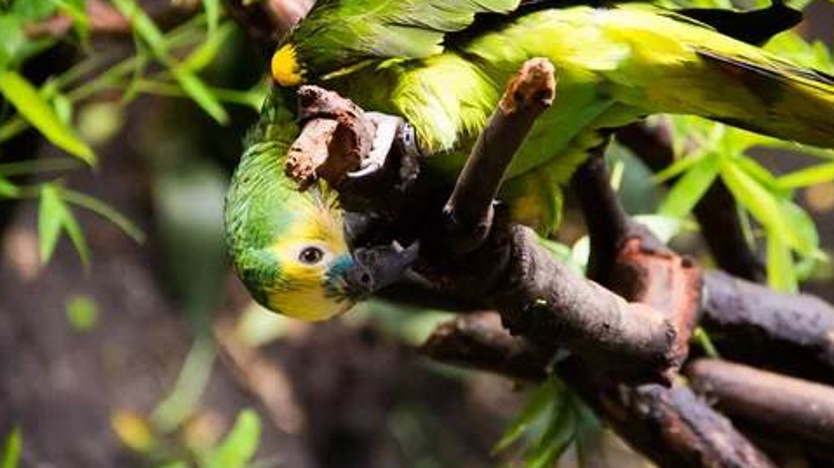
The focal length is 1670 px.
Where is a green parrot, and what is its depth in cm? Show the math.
Position in the image: (467, 70)
Endpoints: (237, 169), (796, 23)
Apparent size = sqrt((796 - 237)^2 + (169 - 23)^2) = 578 px
Physical size ≈ 24.5 cm
Depth = focal length * physical size / apparent size = 1670 * 24.5 / 578 = 70.8 cm
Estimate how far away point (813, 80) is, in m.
0.672
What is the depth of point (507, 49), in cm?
70.7
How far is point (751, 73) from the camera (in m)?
0.680
